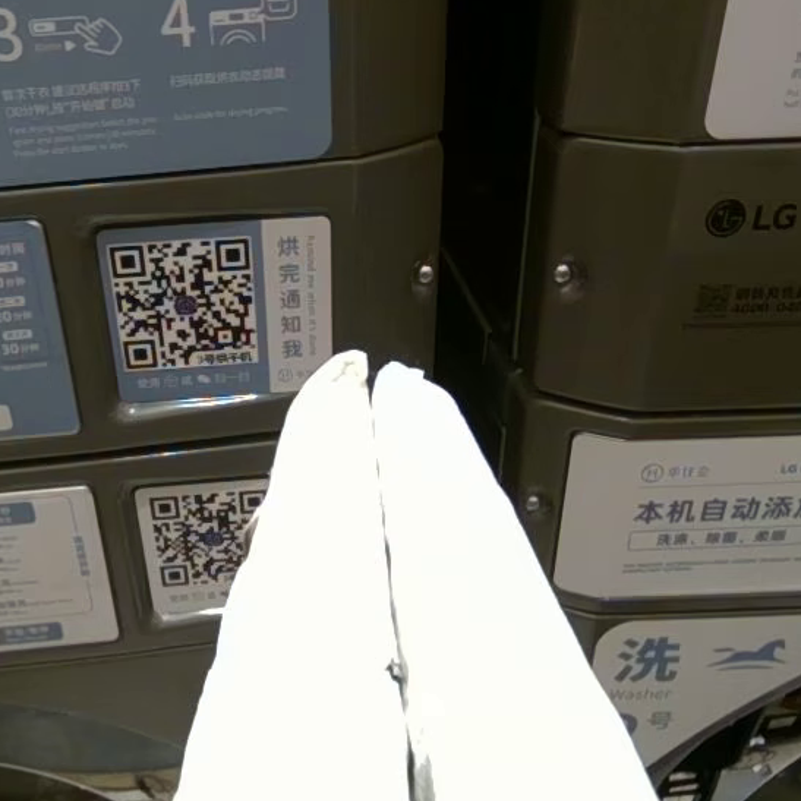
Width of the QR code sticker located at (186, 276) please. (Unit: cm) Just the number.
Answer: 6.1
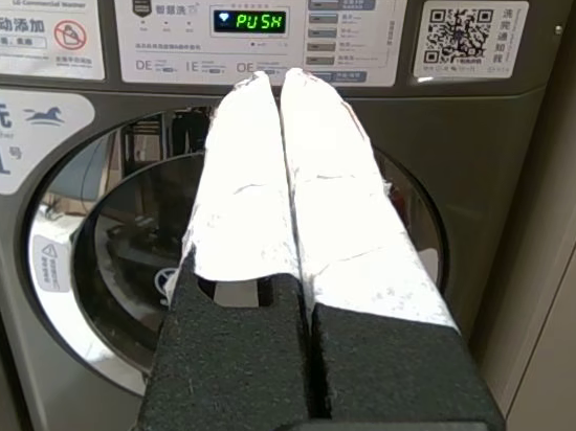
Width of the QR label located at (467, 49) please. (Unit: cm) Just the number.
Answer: 10.3
